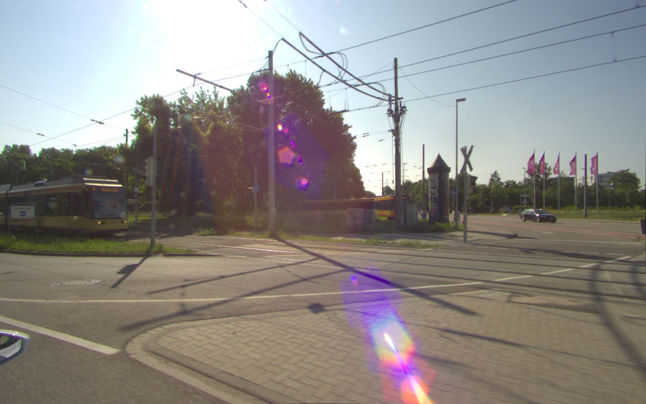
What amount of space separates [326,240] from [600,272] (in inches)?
417

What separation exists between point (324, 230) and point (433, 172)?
9.67 meters

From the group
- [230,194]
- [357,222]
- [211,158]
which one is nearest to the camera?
[357,222]

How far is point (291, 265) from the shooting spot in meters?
9.30

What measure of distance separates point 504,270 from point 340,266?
4.33 meters

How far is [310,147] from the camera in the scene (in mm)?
43698

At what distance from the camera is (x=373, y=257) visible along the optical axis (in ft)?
36.6

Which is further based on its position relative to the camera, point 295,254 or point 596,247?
point 596,247

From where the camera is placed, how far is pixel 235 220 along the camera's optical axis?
97.9ft

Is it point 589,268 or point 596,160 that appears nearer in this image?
point 589,268

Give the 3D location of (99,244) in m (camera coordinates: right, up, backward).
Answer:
(-8.84, -1.37, -13.02)

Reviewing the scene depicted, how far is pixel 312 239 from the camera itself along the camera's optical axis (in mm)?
17044

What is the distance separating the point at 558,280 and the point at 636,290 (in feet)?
4.23

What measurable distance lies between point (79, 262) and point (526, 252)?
49.0 ft

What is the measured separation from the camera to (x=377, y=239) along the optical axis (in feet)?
51.3

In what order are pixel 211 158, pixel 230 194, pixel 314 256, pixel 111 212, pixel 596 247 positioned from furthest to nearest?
pixel 230 194
pixel 211 158
pixel 111 212
pixel 596 247
pixel 314 256

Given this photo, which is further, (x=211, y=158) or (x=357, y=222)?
(x=211, y=158)

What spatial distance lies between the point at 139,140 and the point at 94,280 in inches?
1362

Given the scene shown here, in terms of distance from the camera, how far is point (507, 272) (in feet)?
27.4

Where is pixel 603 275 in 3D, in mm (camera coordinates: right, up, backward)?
(6891, -1582, -8124)

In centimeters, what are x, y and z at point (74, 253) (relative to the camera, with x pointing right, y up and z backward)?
(-913, -159, -1210)

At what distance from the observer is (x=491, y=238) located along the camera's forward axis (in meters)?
18.2

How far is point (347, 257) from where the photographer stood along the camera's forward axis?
11.1m
